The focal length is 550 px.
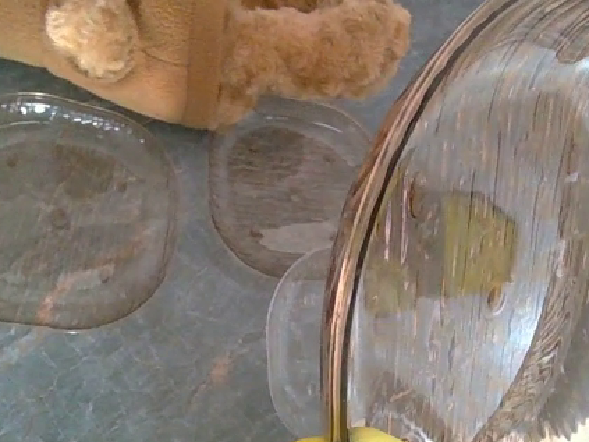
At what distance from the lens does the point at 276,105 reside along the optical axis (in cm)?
44.1

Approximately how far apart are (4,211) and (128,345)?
111mm

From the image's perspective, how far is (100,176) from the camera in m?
0.377

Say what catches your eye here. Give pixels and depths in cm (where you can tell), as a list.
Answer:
- brown plush toy (181, 20): 32.2 cm
- clear ribbed plate (514, 243)

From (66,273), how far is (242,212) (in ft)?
0.409

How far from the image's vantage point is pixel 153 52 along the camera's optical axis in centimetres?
32.5

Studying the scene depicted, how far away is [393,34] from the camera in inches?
13.45

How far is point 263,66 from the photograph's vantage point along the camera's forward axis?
1.123 feet

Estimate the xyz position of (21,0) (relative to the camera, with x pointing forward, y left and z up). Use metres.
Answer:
(0.310, 0.144, 0.116)

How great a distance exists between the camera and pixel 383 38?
340 mm

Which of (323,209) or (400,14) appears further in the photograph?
(323,209)

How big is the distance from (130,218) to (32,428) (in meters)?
0.140

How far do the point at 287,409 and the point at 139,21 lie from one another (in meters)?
0.261

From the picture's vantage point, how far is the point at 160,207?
385 millimetres

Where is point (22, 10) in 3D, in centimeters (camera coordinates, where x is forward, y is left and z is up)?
(31.2, 14.4, 11.2)

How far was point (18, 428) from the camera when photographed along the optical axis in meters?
0.319

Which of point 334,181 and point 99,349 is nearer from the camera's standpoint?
point 99,349

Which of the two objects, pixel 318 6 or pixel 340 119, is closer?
pixel 318 6
